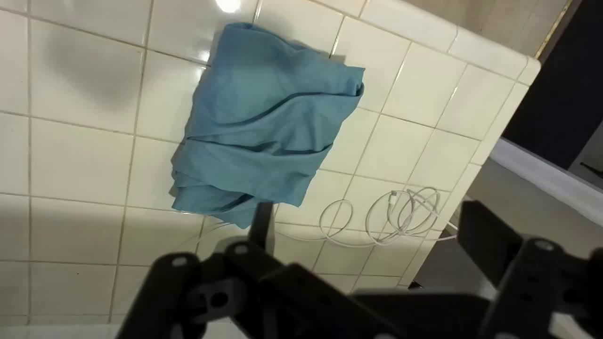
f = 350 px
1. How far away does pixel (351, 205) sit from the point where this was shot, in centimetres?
62.4
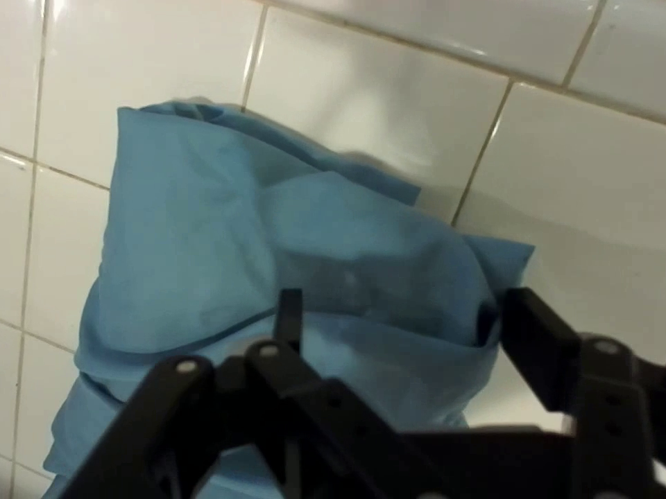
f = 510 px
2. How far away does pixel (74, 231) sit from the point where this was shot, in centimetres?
28.8
